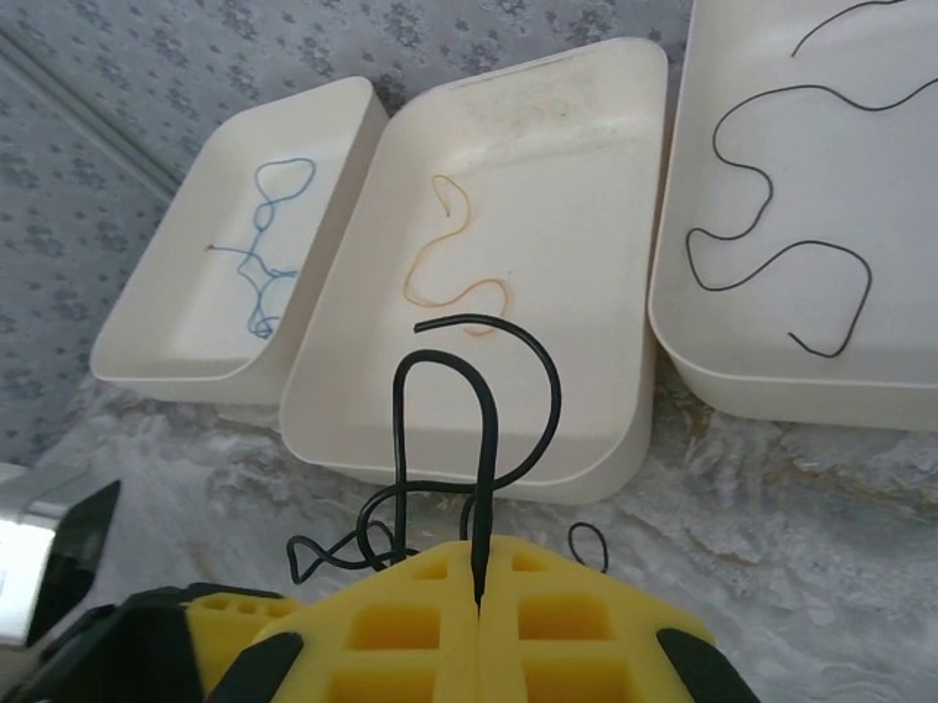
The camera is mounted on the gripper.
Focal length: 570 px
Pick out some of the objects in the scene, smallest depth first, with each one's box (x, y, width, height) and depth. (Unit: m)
white plastic tray: [649, 0, 289, 429], 0.380 m
white plastic tray: [281, 40, 386, 462], 0.520 m
blue string: [208, 157, 109, 183], 0.592 m
white plastic tray: [91, 78, 296, 326], 0.640 m

